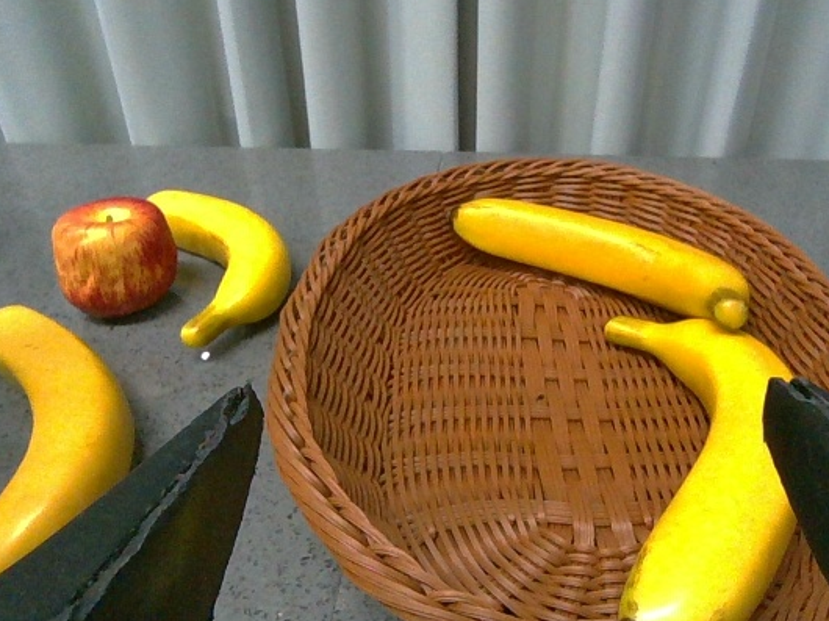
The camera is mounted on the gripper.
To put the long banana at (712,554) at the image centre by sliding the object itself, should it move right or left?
left
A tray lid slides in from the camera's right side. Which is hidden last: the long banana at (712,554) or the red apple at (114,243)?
the red apple
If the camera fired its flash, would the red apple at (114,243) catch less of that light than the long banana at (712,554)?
yes
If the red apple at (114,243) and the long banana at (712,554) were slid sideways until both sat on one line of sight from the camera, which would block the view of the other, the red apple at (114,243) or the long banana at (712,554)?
the long banana
